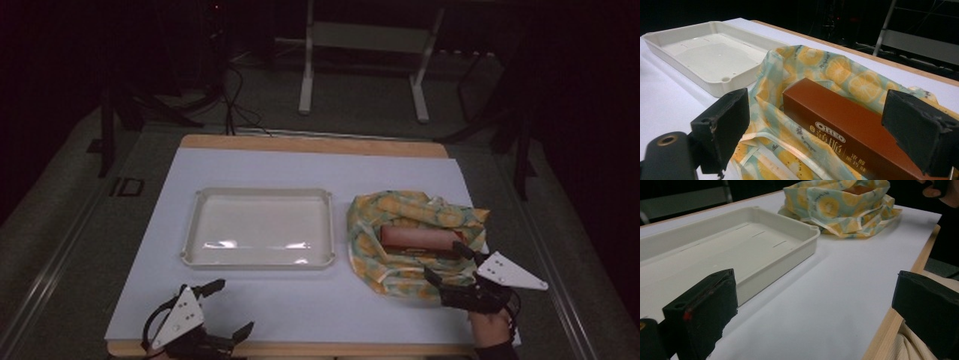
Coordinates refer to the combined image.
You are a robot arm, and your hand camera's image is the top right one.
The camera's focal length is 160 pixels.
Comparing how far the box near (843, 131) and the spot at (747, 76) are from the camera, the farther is the spot at (747, 76).
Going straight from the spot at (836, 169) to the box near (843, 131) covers 5.4 cm.
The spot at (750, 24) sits 63.4 cm from the camera.
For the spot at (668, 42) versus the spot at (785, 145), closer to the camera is the spot at (785, 145).
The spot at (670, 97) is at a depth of 28.3 cm.
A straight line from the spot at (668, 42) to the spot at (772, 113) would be 44.8 cm long.
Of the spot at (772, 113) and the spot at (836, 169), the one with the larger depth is the spot at (772, 113).
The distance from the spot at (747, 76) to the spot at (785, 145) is 16.1 cm.
